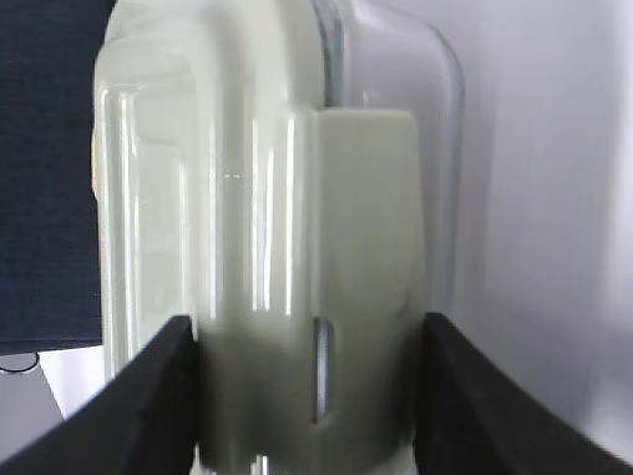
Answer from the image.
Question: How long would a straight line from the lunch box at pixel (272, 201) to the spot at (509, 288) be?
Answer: approx. 6.4 cm

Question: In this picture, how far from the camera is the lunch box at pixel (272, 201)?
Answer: approx. 8.7 cm

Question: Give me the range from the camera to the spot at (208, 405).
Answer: approx. 10.3 cm

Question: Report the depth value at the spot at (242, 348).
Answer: approx. 9.4 cm

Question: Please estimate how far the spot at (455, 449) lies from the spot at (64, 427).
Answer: approx. 5.4 cm

